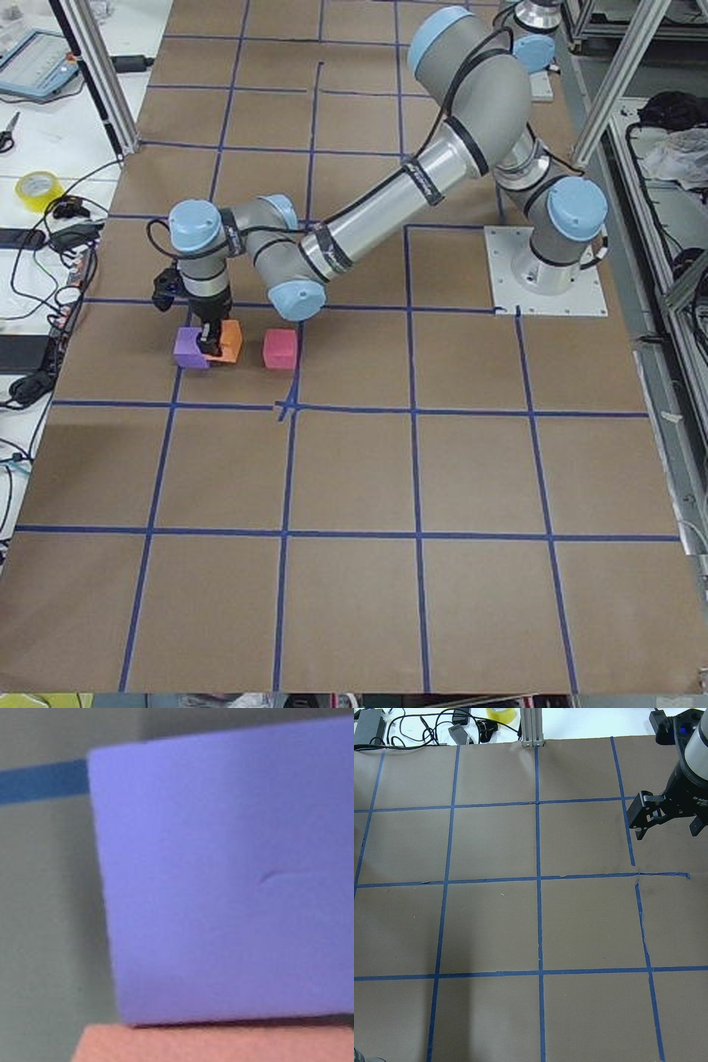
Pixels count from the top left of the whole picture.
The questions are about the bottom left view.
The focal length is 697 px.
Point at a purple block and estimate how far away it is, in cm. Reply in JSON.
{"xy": [249, 889], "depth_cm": 13.8}
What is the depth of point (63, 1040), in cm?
21.2
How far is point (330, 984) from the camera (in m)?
0.14
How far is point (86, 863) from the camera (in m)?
0.20
